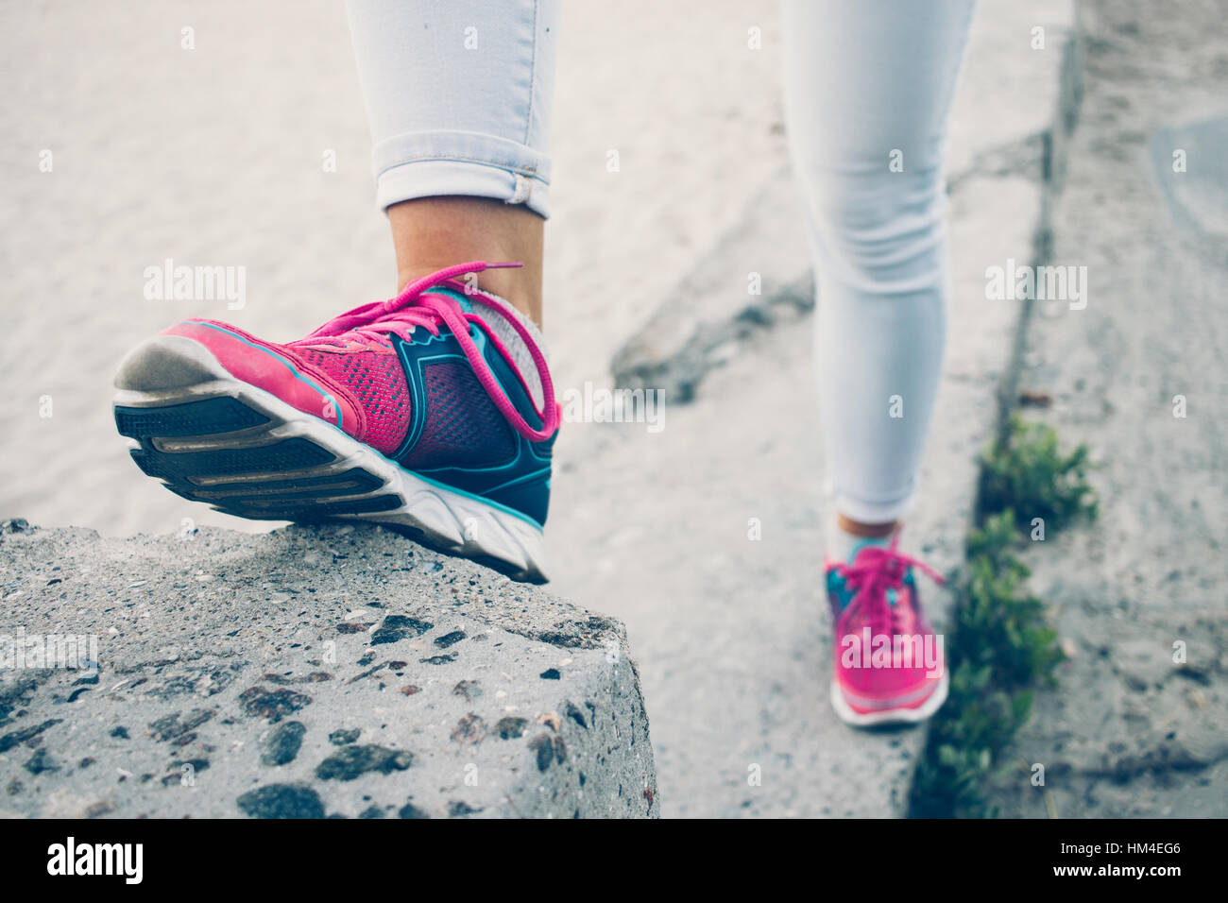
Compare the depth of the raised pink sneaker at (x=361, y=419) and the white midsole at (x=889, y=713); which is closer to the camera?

The raised pink sneaker

